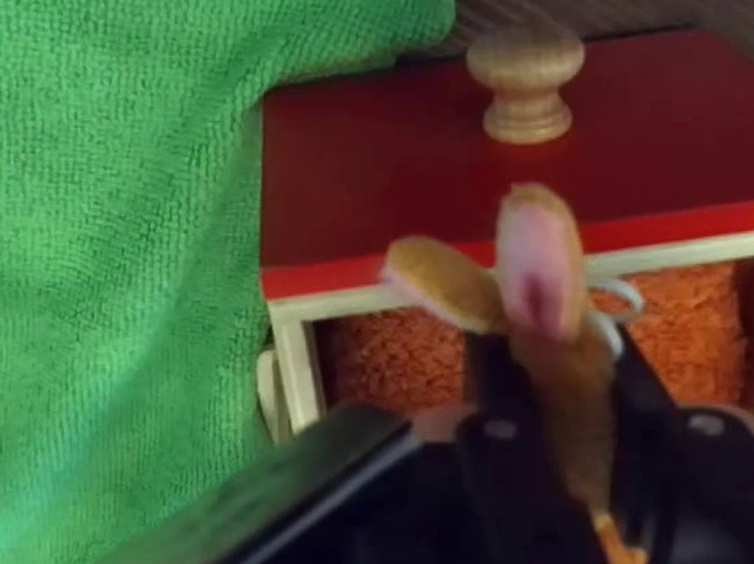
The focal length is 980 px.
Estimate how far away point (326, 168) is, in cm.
20.1
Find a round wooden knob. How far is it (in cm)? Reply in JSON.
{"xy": [527, 59], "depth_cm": 18.9}
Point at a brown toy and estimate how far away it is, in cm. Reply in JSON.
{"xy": [521, 303], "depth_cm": 15.0}
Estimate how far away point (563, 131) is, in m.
0.201
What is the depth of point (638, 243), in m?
0.170
